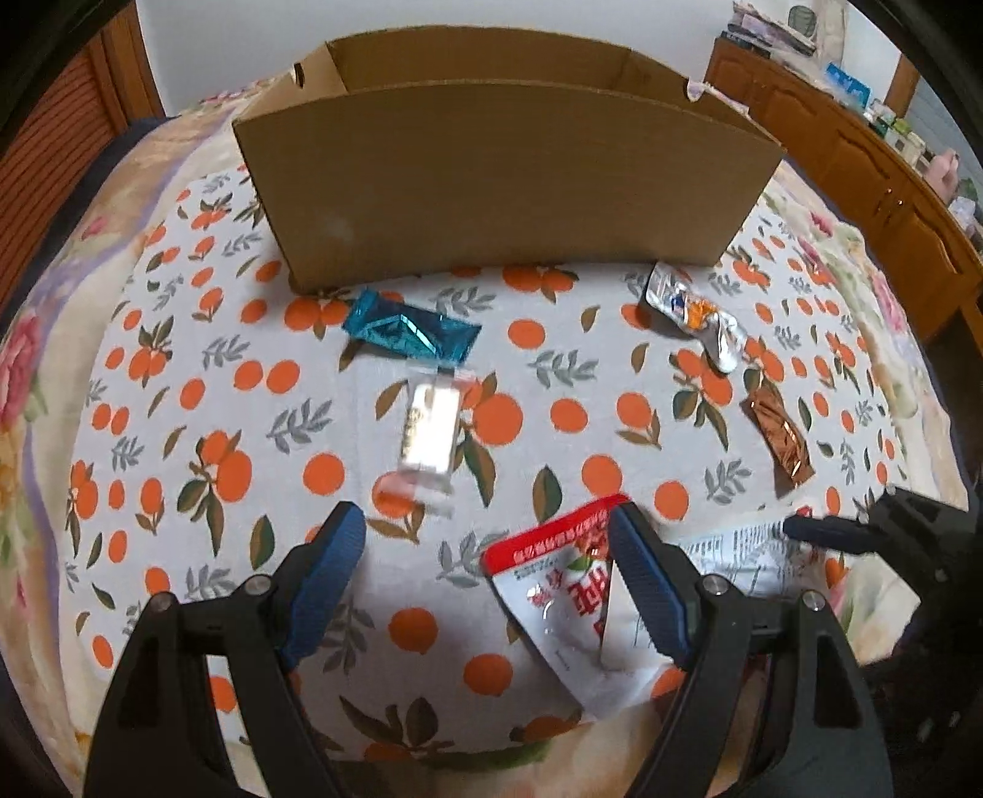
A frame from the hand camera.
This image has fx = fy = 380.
the depth move for the packet at column 670, row 294 to reach the white red-lettered pouch at column 551, row 574, relative to the camera, is closer
For the packet at column 670, row 294 to get to the blue candy wrapper at column 418, row 333, it must be dragged across the image to the left.
In distance from the camera, the packet at column 670, row 294 compared with the box at column 407, row 151 is farther.
The move from the blue candy wrapper at column 418, row 333 to the box at column 407, row 151 in camera left/right, up/down and forward/back is 1 millimetre to the left, 78 millimetres up and 46 millimetres back.
the on-screen vertical direction for getting the white red-lettered pouch at column 551, row 574 to the box at column 407, row 151 is up
The answer for where the packet at column 670, row 294 is vertically in the image relative to the box at column 407, row 151 is down.
